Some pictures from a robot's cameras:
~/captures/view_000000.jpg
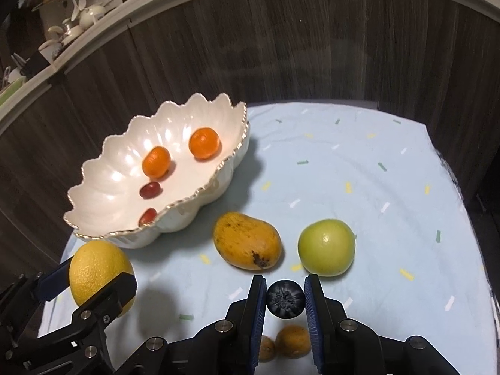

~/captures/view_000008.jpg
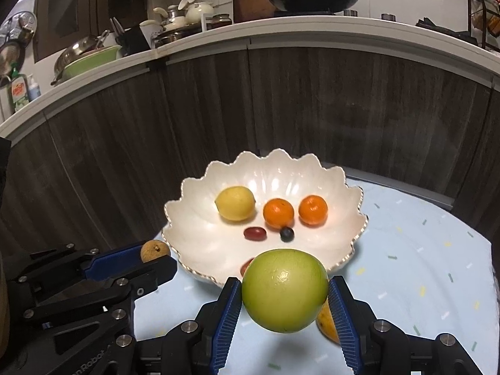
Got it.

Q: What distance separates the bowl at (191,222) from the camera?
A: Approx. 33.9cm
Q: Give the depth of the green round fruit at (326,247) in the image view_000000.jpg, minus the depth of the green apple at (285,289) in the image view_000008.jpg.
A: 6.5cm
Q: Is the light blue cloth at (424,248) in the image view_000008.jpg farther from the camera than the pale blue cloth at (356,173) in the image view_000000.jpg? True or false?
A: True
